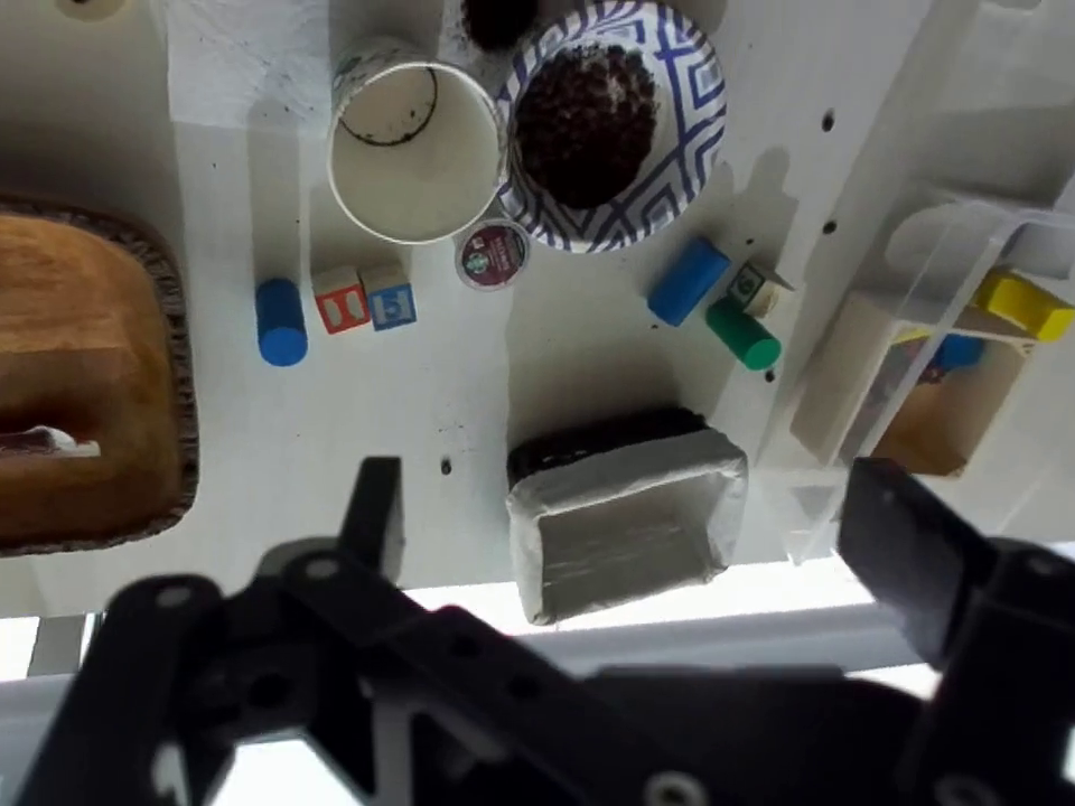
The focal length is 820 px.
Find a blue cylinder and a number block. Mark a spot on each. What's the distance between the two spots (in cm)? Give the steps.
Blue cylinder: at (277, 294), depth ≈ 52.6 cm
Number block: at (342, 300), depth ≈ 52.4 cm
Gap across the image ≈ 4.2 cm
Depth gap = 52.6 - 52.4 = 0.2 cm
Distance = √(gap across the image² + depth gap²) = √(4.2² + 0.2²) = 4.2 cm
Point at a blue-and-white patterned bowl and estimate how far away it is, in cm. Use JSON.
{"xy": [690, 119], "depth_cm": 50.8}
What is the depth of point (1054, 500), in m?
0.909
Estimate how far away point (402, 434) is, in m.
0.638
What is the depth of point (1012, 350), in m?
0.648
